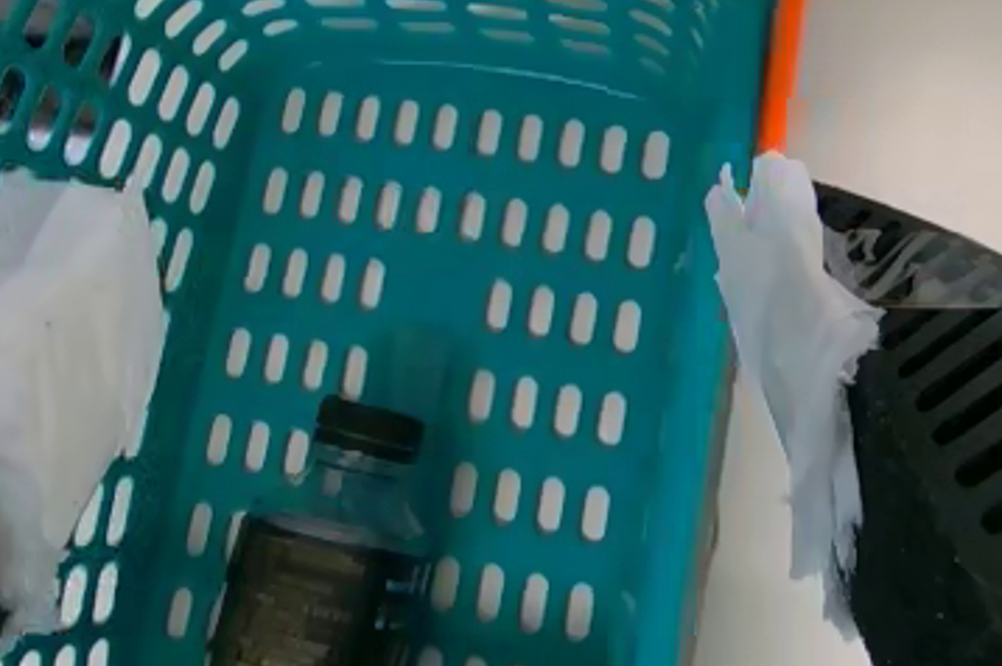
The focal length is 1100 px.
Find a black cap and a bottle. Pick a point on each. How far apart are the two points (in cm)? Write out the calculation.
Black cap: pixel (354, 426), depth ≈ 40.4 cm
Bottle: pixel (328, 569), depth ≈ 37.3 cm
Difference across the image ≈ 4.3 cm
Depth difference = 40.4 - 37.3 = 3.1 cm
Straight-line distance = √(difference across the image² + depth difference²) = √(4.3² + 3.1²) = 5.3 cm
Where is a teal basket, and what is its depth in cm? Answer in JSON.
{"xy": [415, 29], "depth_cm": 45.8}
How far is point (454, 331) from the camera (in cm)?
45.3
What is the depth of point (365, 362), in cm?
45.9
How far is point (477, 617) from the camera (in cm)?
42.8
